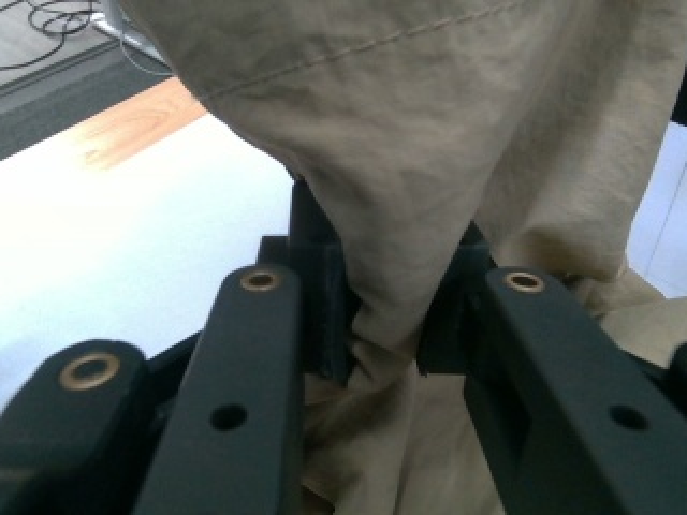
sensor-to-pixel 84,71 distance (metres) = 1.614
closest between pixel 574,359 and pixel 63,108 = pixel 574,359
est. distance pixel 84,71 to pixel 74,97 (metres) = 0.165
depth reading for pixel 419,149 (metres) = 0.074
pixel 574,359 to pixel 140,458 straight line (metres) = 0.061
